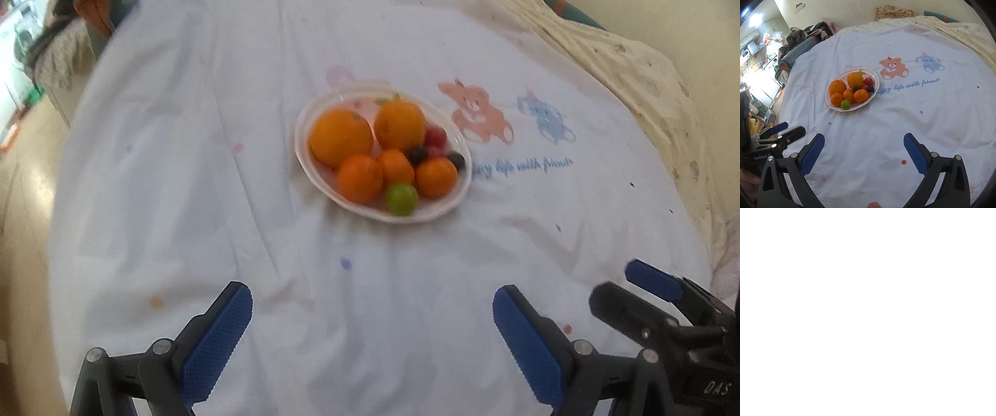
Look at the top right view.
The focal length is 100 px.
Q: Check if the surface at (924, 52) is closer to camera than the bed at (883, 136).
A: no
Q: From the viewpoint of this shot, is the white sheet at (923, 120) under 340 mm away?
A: yes
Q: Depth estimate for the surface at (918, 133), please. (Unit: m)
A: about 0.204 m
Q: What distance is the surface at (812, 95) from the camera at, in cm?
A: about 37.8 cm
